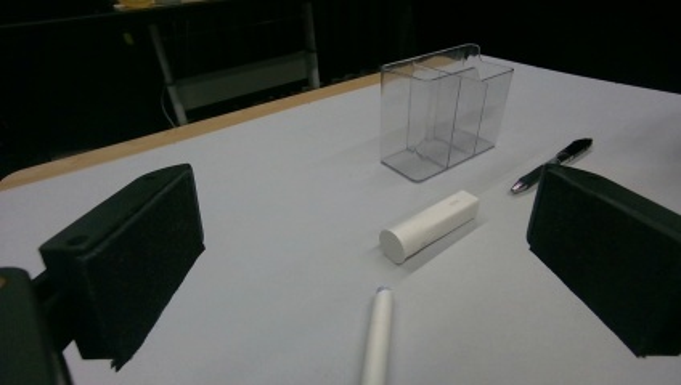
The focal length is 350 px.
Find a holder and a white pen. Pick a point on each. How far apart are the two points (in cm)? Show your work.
Holder: pixel (444, 89), depth ≈ 29.9 cm
White pen: pixel (381, 313), depth ≈ 21.2 cm
Difference in the image plane ≈ 17.5 cm
Depth difference = 29.9 - 21.2 = 8.7 cm
Straight-line distance = √(difference in the image plane² + depth difference²) = √(17.5² + 8.7²) = 19.5 cm
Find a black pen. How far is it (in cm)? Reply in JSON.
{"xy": [580, 145], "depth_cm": 36.8}
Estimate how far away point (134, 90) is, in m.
1.64
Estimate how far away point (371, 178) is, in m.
0.36
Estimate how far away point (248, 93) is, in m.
1.89
